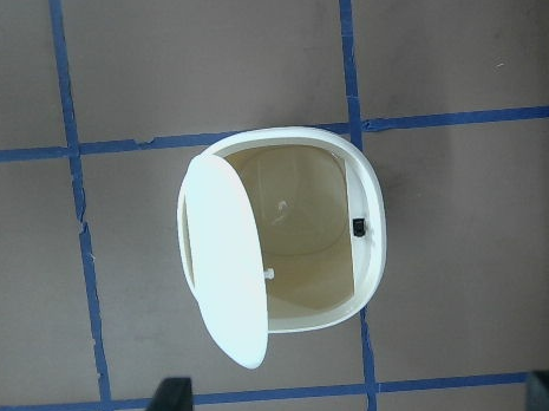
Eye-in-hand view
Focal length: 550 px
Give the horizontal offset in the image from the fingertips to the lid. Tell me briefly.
For the lid: 2.6 in to the left.
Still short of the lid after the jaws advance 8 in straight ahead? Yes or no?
No.
